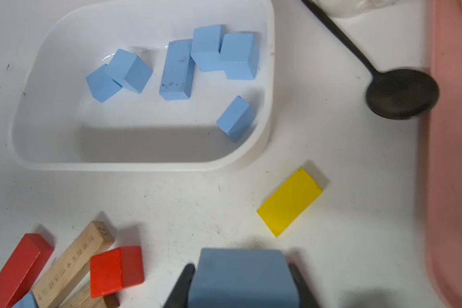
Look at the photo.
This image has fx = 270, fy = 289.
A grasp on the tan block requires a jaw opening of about three centimetres.
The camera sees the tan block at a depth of twenty-four centimetres.
